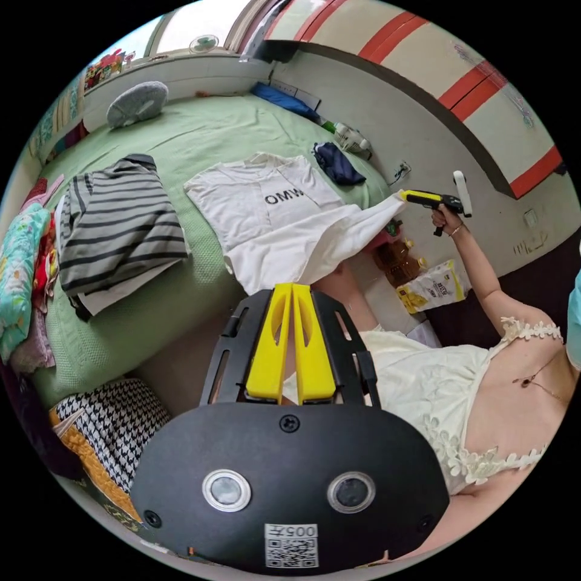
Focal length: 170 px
Q1. Verify: pixel (428, 366) has smaller depth from the camera than pixel (374, 300).
1: Yes
2: No
A1. 1

Q2. Compute the depth of pixel (305, 399) in camera coordinates.
1: 62 mm
2: 31 mm
3: 125 mm
A2. 1

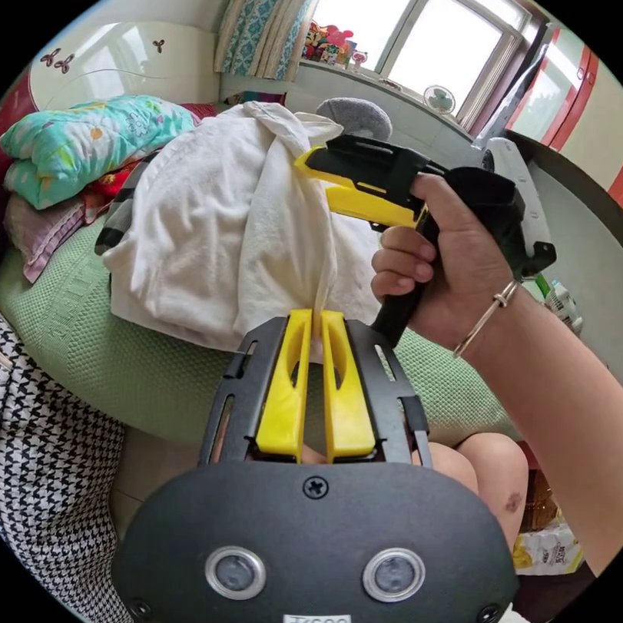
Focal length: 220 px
Q3. Verify: pixel (436, 399) has smaller depth from the camera than pixel (213, 225).
1: No
2: Yes
A3. 1

Q4. Compute the depth of pixel (356, 278) in camera coordinates.
1: 356 mm
2: 503 mm
3: 253 mm
4: 179 mm
A4. 3

